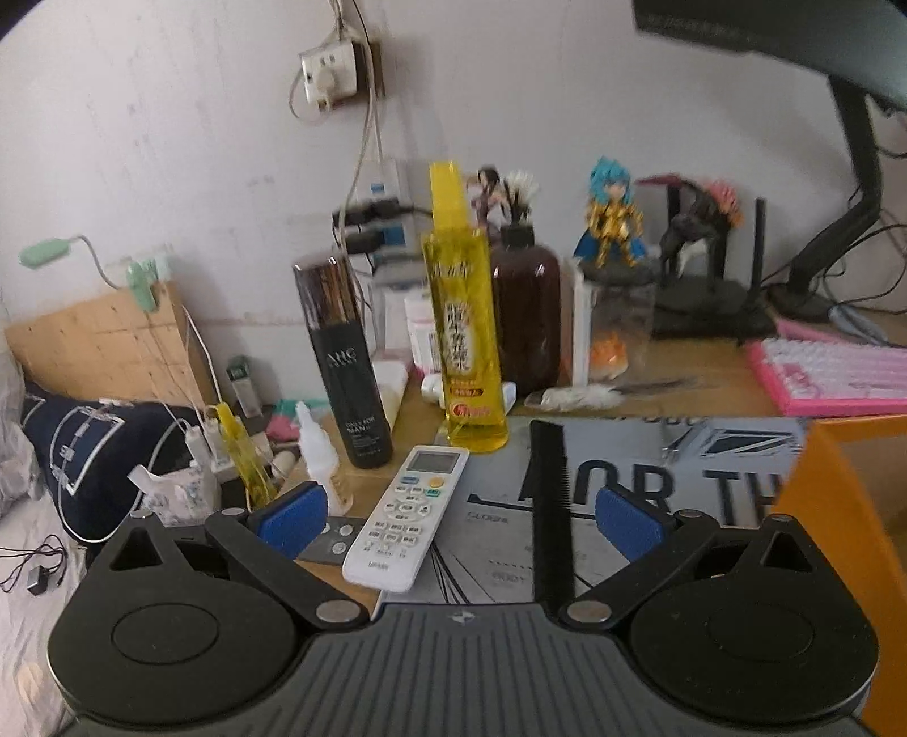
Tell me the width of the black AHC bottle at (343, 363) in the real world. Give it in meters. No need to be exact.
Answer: 0.04 m
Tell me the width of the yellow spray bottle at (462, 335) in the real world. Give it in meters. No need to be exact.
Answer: 0.04 m
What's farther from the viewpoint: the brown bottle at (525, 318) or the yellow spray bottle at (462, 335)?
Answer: the brown bottle
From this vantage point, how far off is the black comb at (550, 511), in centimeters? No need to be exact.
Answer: 26 cm
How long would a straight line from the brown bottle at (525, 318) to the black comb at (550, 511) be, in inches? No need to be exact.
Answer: 6 in
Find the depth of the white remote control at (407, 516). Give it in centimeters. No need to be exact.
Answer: 25 cm
